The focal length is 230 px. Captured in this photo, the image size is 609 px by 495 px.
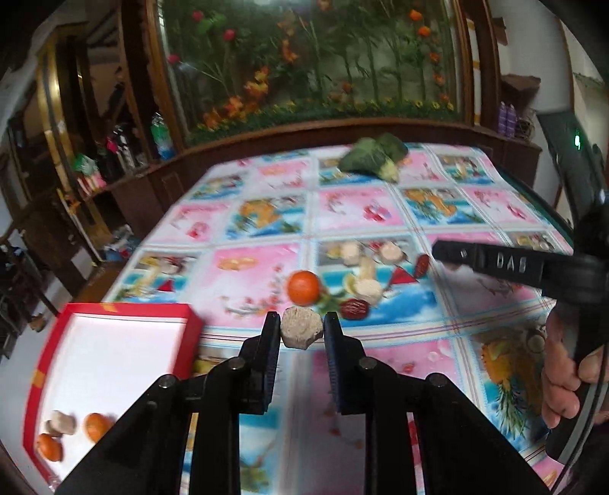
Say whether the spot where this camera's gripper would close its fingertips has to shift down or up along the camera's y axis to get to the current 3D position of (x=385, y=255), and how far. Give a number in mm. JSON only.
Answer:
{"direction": "up", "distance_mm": 38}

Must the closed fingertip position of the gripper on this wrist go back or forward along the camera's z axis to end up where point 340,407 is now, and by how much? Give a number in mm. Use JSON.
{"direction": "back", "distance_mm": 65}

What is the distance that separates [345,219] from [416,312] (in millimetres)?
179

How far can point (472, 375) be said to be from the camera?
13.9cm

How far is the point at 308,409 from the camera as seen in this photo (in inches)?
5.96

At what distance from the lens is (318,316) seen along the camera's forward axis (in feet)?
0.393

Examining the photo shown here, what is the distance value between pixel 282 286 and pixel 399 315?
4.97 inches

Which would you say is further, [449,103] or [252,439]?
[449,103]

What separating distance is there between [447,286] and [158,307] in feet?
0.995

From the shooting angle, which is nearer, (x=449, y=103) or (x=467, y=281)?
(x=467, y=281)

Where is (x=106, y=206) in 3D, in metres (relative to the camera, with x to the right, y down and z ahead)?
(-1.694, -0.444, 1.471)

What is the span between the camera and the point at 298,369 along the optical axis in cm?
17.9

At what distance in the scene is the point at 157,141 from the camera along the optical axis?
112.8 cm

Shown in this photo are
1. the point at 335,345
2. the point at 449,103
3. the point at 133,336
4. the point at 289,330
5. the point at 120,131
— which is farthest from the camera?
the point at 120,131

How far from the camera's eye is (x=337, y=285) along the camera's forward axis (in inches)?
9.62

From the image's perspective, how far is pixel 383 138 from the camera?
396 mm

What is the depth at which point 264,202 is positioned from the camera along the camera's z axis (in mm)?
415

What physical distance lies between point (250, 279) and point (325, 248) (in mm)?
99

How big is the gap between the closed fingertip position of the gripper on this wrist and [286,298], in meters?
0.112

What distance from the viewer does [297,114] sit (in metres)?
1.151

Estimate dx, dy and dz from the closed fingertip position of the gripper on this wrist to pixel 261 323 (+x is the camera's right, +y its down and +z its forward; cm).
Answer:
(-3.9, 2.9, 9.1)

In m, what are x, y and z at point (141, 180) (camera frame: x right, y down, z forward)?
(-1.007, -0.485, 1.168)

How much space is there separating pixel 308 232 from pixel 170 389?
0.278m

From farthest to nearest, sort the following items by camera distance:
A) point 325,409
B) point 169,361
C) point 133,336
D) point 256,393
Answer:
point 133,336 > point 169,361 > point 325,409 > point 256,393

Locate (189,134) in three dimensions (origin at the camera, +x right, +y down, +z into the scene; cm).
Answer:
(-71.0, -78.2, 122.0)

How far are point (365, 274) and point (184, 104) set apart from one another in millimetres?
1508

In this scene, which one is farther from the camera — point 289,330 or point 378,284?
point 378,284
